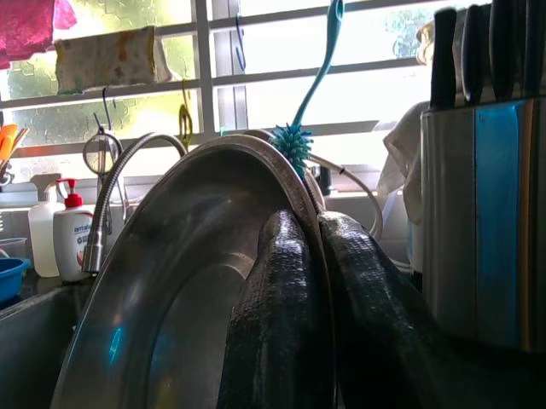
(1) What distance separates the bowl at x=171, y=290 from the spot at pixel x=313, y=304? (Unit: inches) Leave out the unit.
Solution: 6.6
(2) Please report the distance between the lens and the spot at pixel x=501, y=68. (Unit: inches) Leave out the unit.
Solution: 12.4
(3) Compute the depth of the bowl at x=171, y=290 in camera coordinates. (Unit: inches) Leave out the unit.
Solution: 8.3
